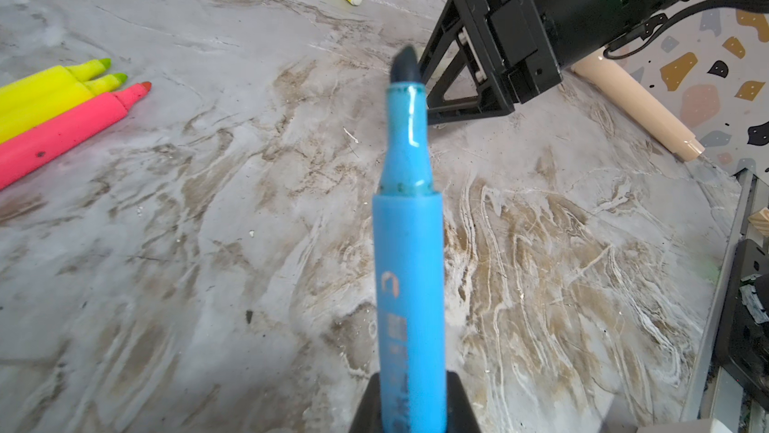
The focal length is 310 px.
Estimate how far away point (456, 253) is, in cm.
22.9
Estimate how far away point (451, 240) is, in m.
0.234
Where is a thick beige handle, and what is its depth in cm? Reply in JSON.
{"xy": [593, 67], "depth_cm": 44.8}
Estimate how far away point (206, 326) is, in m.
0.156
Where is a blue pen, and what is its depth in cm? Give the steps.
Pixel: (408, 203)
Opposite edges: (374, 262), (443, 260)
Size in the image = sqrt((443 - 374)^2 + (262 - 260)^2) = 69 px
Actual size: about 1.4 cm
Depth = focal length * actual size / size in the image = 310 * 1.4 / 69 = 6.3 cm
